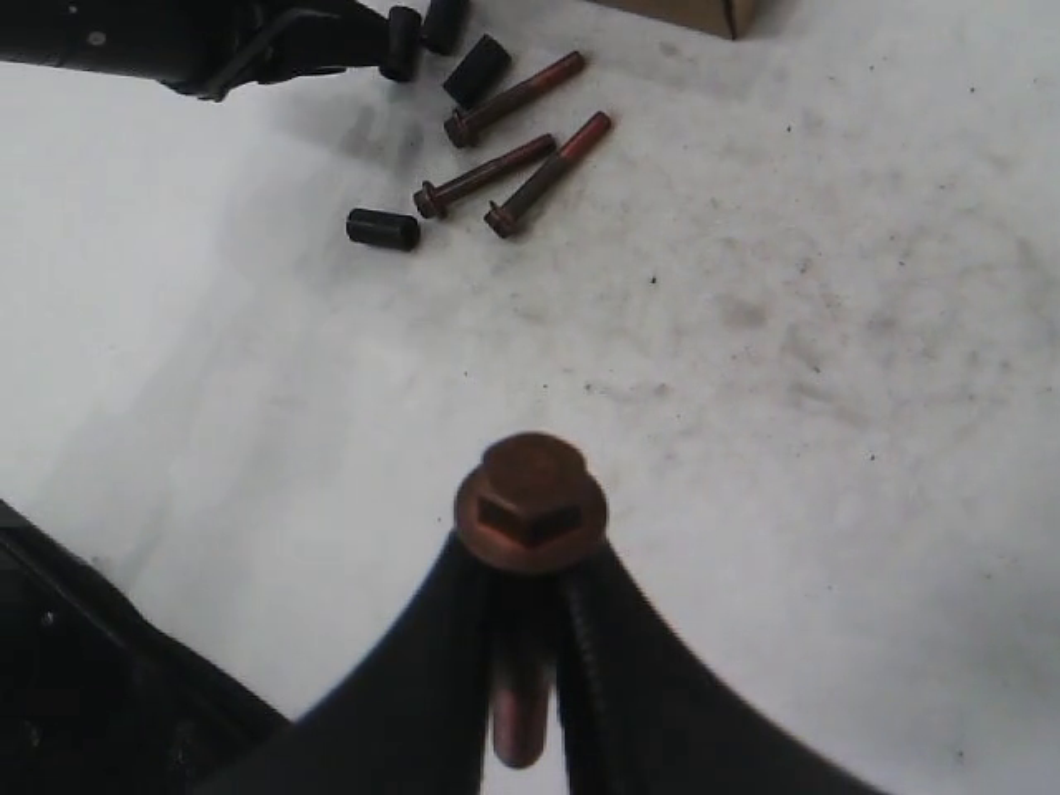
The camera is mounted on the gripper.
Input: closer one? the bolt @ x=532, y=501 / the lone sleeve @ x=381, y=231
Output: bolt
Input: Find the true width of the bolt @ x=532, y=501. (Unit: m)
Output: 0.019
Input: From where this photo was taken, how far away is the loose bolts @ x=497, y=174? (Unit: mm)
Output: 391
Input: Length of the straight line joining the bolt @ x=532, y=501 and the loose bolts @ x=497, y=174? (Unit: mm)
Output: 309
